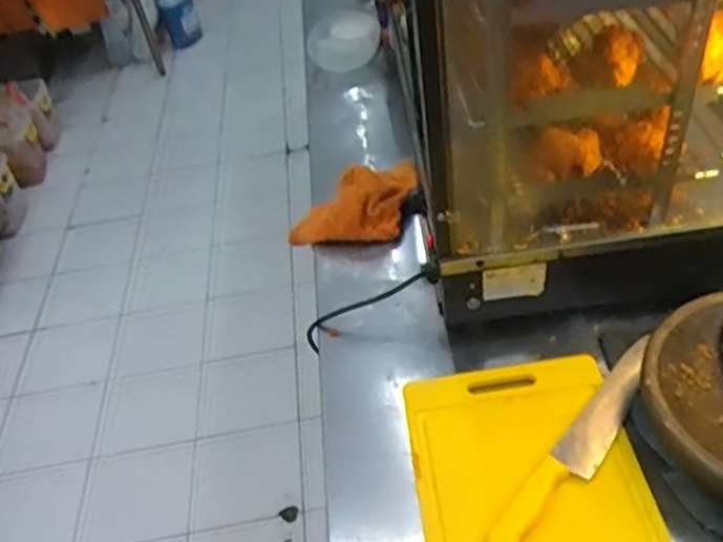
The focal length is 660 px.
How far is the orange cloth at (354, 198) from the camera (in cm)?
108.6
